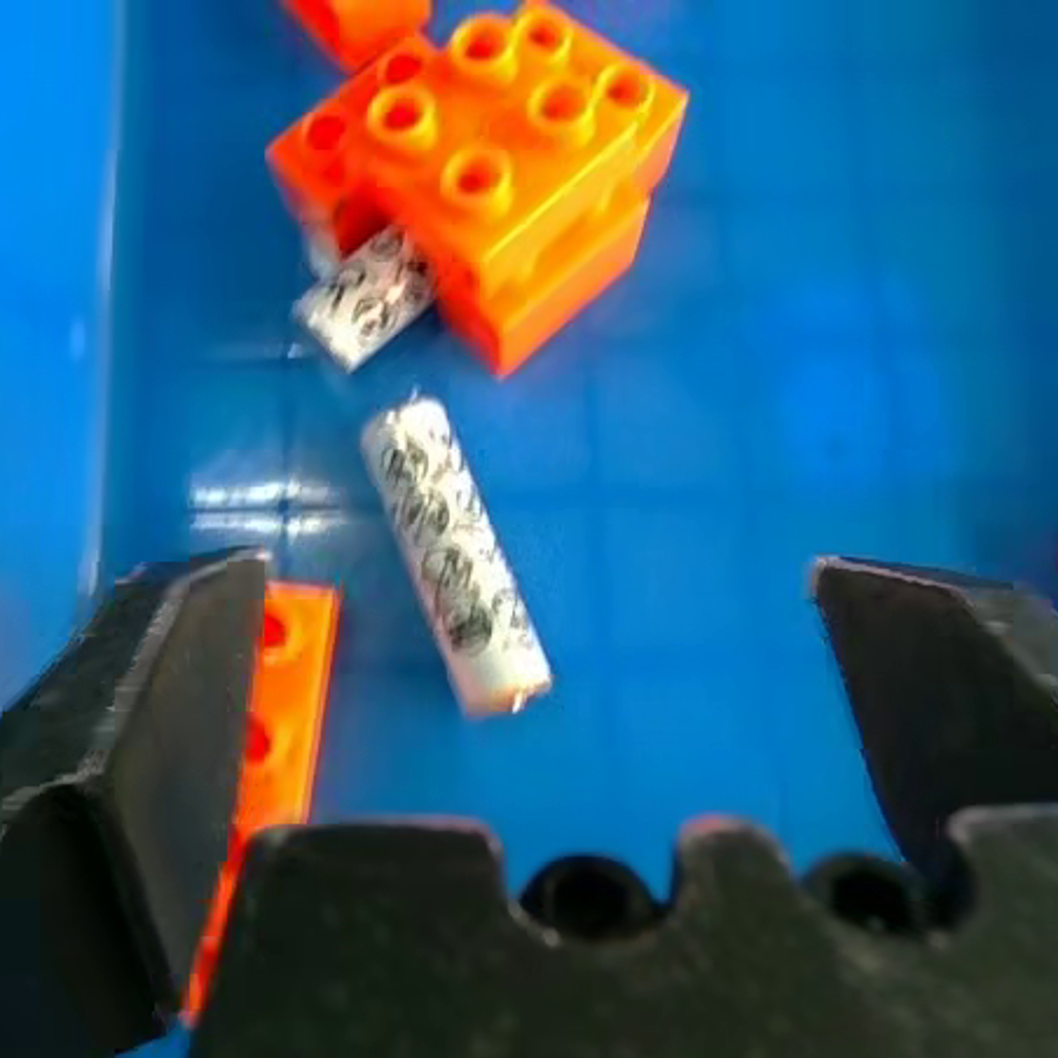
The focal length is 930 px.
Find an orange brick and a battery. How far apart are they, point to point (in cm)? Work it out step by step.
Orange brick: pixel (485, 167), depth ≈ 13.7 cm
Battery: pixel (452, 551), depth ≈ 14.3 cm
Offset across the image ≈ 5.7 cm
Depth offset = 14.3 - 13.7 = 0.6 cm
Total distance = sqrt(offset across the image^2 + depth offset^2) = sqrt(5.7^2 + 0.6^2) = 5.7 cm
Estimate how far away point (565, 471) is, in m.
0.163
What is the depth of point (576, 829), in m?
0.152
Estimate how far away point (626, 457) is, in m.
0.163
